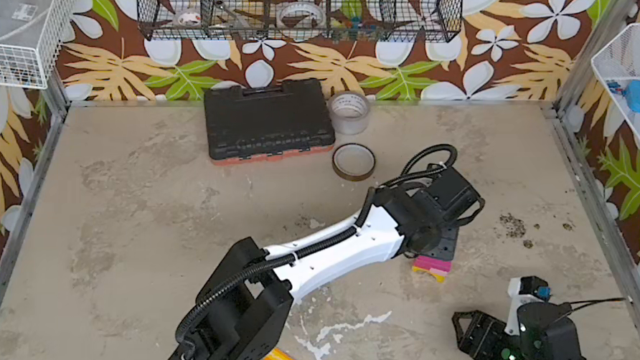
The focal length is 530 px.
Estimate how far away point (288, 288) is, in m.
0.558
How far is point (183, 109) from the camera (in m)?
1.231
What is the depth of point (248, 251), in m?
0.585
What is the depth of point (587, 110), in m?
1.194
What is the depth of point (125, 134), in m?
1.185
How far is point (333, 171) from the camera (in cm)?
110.7
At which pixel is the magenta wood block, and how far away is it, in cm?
(442, 267), 91.4 cm
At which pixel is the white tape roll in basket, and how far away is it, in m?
(289, 14), 0.994 m
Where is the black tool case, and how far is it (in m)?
(288, 117), 1.154 m
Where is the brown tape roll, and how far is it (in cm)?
(351, 162), 111.1 cm
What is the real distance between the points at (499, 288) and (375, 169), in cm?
32.7
